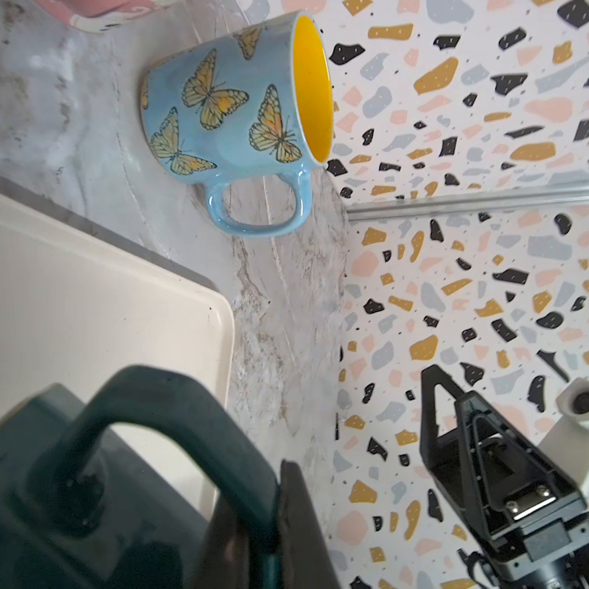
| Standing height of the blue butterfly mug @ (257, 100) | 4.5 inches |
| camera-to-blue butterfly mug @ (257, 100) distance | 8.4 inches |
